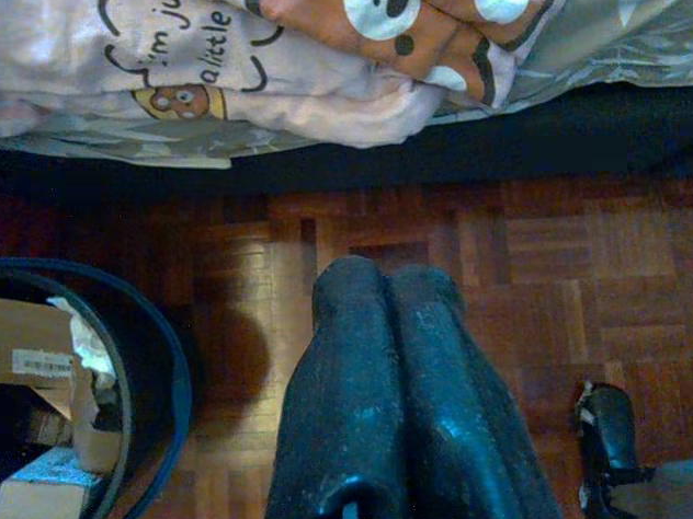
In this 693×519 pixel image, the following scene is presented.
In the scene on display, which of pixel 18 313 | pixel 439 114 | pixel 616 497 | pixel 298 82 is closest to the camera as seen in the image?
pixel 298 82

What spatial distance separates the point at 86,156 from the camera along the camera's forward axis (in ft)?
1.535

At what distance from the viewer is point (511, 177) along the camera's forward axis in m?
0.672

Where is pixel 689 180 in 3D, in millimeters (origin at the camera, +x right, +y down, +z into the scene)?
(541, -126, 689)

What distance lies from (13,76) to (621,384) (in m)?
0.806

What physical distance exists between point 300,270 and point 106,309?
310 millimetres

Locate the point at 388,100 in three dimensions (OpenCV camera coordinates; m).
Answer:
(0.032, -0.122, 0.337)

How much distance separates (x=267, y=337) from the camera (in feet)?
2.259

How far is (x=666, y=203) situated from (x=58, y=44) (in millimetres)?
802

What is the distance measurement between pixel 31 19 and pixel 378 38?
243 mm

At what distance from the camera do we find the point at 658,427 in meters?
0.637

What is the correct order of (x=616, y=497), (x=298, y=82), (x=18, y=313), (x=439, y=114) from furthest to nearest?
(x=616, y=497), (x=18, y=313), (x=439, y=114), (x=298, y=82)

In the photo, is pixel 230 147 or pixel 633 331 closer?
pixel 230 147

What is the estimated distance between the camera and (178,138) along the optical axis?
1.392 feet

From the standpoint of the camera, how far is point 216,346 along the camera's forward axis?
69.1cm

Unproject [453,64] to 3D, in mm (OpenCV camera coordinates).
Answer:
(77, -141, 317)

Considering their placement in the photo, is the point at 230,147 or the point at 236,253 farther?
the point at 236,253

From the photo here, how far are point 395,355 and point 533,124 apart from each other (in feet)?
1.547

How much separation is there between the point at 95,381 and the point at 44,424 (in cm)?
20.1

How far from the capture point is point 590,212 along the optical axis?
689mm

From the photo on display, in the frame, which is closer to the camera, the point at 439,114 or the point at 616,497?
the point at 439,114

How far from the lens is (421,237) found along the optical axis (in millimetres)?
695

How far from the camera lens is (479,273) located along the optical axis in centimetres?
68.7
